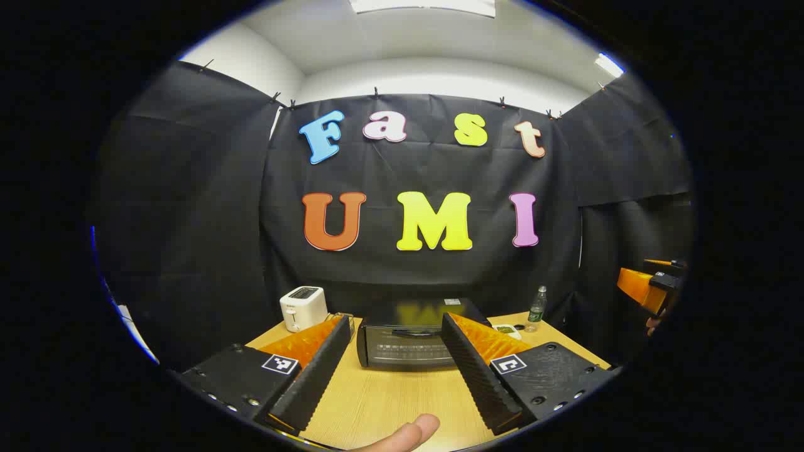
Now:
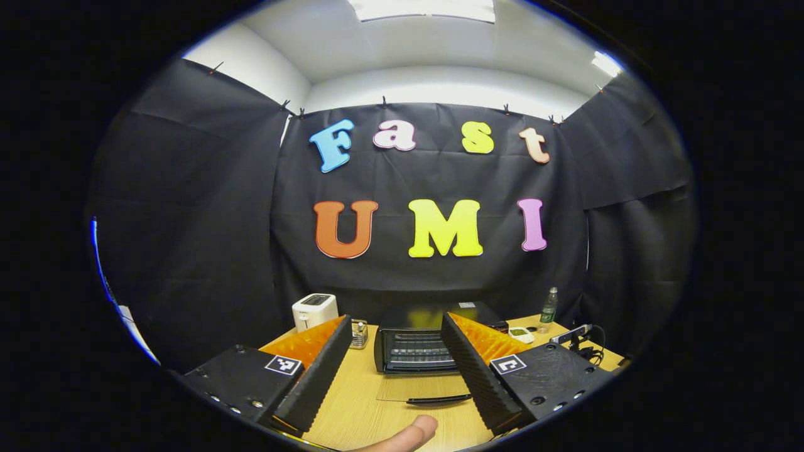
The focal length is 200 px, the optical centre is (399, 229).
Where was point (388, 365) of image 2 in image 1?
[374, 361]
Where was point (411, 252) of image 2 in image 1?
[399, 245]
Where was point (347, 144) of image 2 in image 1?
[336, 135]
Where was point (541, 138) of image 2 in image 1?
[537, 132]
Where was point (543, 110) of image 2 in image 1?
[540, 104]
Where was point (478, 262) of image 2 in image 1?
[467, 256]
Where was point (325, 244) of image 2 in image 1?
[313, 236]
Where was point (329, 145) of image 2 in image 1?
[319, 136]
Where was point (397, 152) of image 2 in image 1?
[387, 143]
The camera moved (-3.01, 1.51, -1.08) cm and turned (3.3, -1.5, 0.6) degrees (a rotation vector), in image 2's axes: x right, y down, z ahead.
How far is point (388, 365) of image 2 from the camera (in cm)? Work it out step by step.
Match in image 1: (374, 361)
Lens distortion: too large to triangulate
Depth ~ 42.6 cm
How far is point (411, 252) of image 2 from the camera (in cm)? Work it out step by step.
Match in image 1: (399, 245)
Lens distortion: small
Corrected for the turn = (399, 245) rotated by (-3.3, 1.5, -0.6) degrees = (404, 257)
Shift in x = 404 - 411 = -7 px, too small to triangulate
Depth ~ 88.3 cm
